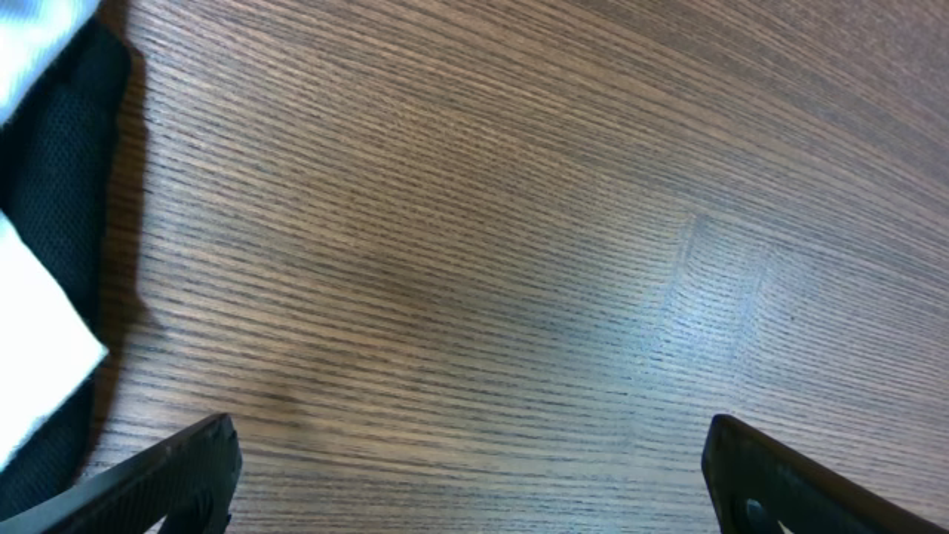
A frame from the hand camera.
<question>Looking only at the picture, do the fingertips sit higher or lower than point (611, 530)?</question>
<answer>higher</answer>
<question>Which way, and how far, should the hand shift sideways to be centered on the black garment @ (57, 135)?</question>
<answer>77 mm to the left</answer>
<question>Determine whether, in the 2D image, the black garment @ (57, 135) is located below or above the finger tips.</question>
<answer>above</answer>
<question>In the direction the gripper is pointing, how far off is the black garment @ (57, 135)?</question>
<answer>20 mm</answer>
